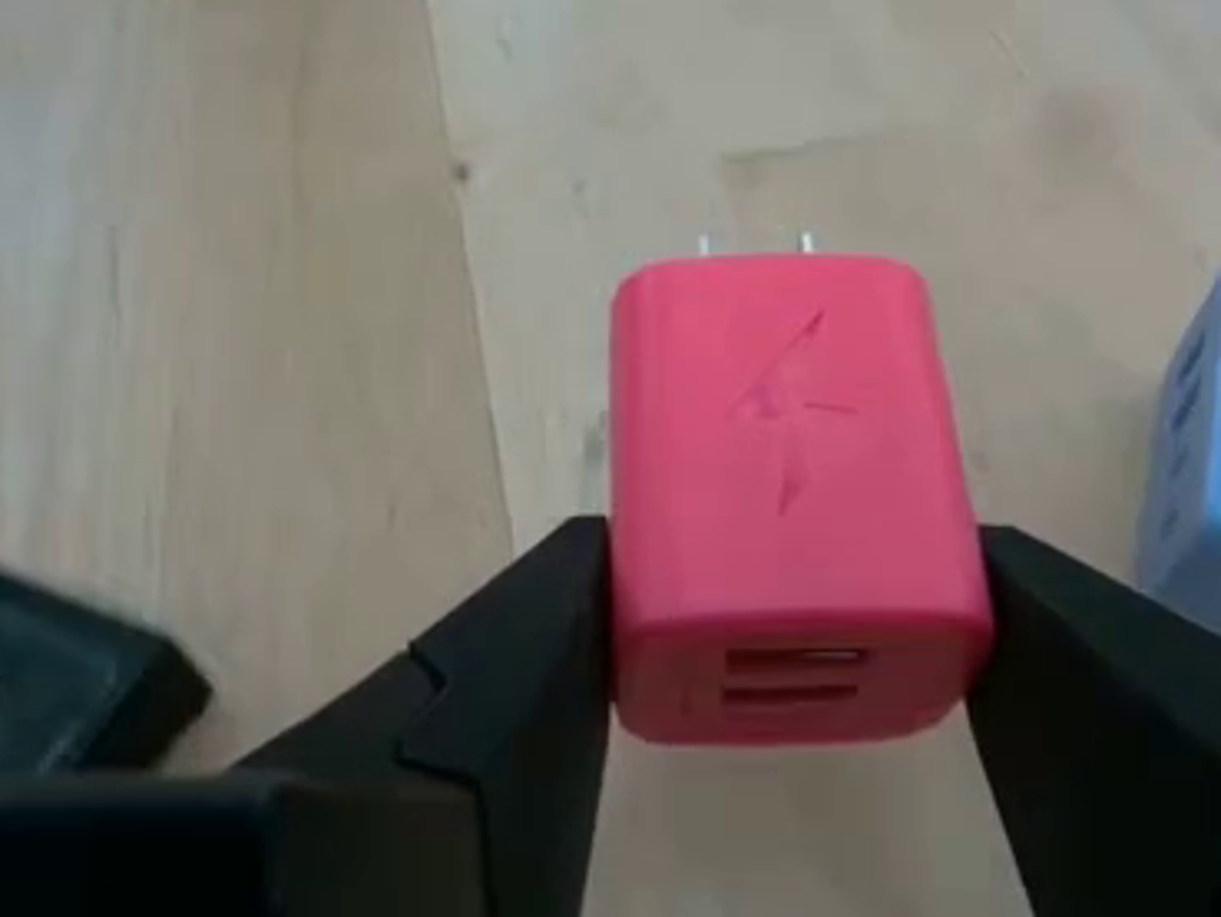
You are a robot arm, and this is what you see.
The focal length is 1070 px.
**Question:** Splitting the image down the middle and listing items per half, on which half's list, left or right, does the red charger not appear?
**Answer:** Left.

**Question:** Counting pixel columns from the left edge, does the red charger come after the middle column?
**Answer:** Yes.

